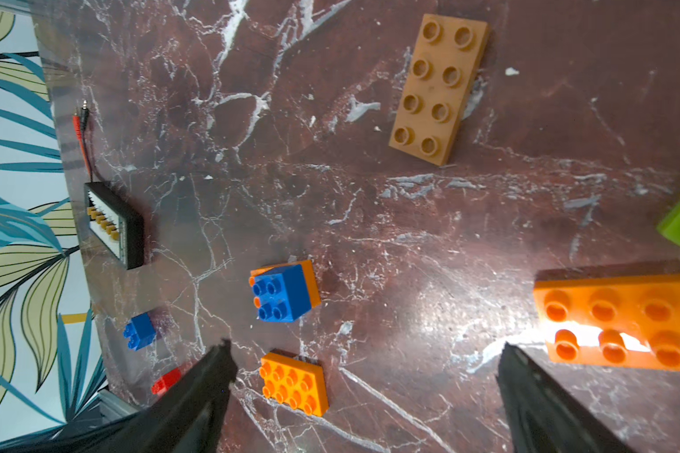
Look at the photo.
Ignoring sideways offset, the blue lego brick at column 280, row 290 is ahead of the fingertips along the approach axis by 9.0 centimeters.
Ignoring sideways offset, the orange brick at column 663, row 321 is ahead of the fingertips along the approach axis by 1.8 centimeters.
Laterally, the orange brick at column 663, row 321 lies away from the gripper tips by 11.3 centimeters to the right.
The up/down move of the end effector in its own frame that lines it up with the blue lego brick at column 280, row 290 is 5.9 centimeters down.
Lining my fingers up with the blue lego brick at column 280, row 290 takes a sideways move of 5.7 centimeters to the left.
